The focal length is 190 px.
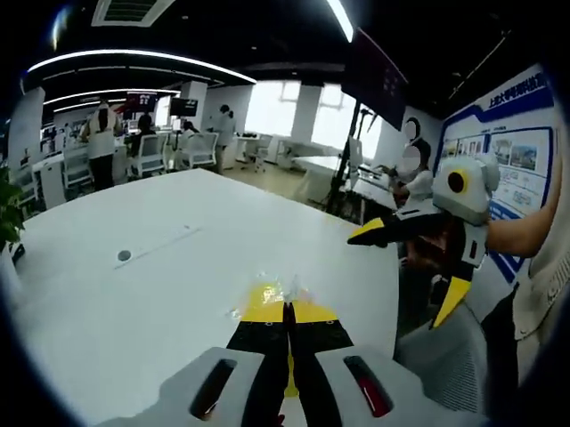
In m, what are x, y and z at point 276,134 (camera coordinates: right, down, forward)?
(-0.335, -2.217, 4.990)

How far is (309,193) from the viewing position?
114.47 inches

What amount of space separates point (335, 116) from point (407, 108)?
6.270ft

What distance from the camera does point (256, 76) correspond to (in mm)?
4545

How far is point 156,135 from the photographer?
1.928 metres

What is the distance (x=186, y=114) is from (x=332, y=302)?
3.793 meters

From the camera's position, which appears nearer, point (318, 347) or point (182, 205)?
point (318, 347)

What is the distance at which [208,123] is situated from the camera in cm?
570.9

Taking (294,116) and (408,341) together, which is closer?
(408,341)

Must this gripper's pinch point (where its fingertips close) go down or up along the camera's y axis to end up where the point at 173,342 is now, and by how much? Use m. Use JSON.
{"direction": "down", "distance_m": 0.152}

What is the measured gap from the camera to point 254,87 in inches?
190.13

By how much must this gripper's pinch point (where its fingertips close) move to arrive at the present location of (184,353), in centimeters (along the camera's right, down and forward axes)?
(-15.3, 16.1, 6.7)

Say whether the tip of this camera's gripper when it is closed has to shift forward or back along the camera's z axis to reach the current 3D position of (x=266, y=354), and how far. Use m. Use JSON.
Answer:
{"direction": "back", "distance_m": 0.070}

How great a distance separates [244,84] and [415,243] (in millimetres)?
6215

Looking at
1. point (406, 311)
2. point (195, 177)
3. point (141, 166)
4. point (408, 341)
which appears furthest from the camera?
point (141, 166)

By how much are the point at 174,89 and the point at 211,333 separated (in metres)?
7.453

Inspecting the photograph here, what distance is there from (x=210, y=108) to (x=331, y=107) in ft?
13.861

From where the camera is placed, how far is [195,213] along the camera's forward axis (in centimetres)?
58.6

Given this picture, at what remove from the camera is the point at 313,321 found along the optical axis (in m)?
0.078

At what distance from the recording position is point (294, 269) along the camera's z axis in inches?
17.32

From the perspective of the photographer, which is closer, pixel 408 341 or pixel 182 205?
pixel 408 341

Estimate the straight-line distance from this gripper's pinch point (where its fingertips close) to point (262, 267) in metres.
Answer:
0.315

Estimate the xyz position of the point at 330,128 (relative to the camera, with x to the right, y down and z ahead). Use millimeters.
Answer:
(1095, -2191, 4437)

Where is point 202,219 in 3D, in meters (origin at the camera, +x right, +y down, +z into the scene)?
(-0.275, 0.019, 0.562)

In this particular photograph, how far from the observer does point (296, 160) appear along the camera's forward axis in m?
2.292

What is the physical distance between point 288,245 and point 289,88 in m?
5.368

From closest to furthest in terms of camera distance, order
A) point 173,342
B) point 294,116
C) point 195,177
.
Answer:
point 173,342
point 195,177
point 294,116
